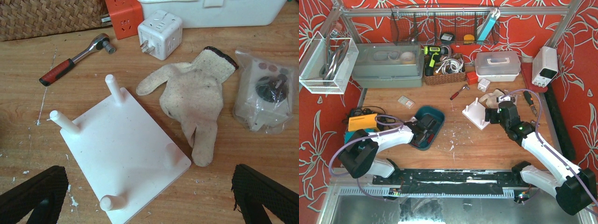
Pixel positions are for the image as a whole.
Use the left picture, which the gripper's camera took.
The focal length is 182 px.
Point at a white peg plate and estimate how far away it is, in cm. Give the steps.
Location: (126, 149)
Edge pixels: (83, 172), (149, 115)
Size in pixels = √((149 − 83)² + (172 − 115)²) = 87 px
Real size ≈ 11.9 cm
Depth = focal length × real size / size in pixels = 182 × 11.9 / 87 = 24.9 cm
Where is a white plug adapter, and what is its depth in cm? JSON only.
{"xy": [159, 28], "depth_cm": 29.0}
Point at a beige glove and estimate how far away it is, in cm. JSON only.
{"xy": [196, 98], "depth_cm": 26.3}
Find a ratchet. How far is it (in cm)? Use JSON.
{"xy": [70, 63], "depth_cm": 32.9}
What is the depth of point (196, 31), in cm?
36.0
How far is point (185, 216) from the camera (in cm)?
21.8
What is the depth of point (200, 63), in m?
0.310
